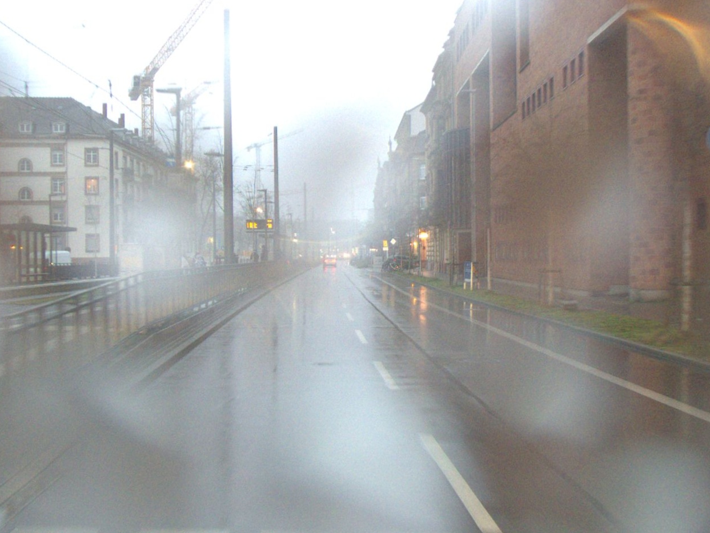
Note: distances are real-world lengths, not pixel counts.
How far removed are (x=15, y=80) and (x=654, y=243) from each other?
2391 centimetres

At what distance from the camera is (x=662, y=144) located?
2828 cm

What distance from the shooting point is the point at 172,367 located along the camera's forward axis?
13.0 m

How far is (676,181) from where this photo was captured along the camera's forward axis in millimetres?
32677

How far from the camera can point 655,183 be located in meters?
28.2

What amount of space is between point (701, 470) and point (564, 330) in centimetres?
1939

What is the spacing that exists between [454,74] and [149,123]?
54.5 meters

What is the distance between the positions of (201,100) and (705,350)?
10940 mm

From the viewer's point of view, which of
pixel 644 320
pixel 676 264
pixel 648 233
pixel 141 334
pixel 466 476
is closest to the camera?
pixel 466 476

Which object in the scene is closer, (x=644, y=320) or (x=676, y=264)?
(x=644, y=320)

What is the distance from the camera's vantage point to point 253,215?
1860 inches

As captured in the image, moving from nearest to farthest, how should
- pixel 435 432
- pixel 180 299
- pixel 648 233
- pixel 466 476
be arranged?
1. pixel 466 476
2. pixel 435 432
3. pixel 180 299
4. pixel 648 233

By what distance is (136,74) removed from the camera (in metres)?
19.1

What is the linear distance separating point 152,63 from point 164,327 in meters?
6.19

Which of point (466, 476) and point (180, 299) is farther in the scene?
point (180, 299)

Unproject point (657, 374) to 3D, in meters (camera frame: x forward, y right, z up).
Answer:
(27.68, 8.91, -3.02)

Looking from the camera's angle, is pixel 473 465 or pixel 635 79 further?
pixel 635 79

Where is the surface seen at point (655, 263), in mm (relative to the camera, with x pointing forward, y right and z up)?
(28204, 9033, 102)

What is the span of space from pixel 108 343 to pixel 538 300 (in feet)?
56.4

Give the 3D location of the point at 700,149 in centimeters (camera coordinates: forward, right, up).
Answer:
(1744, 642, 208)

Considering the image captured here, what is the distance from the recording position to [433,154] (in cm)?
7559

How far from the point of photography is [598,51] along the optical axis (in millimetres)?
32662

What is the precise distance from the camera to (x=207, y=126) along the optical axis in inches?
769
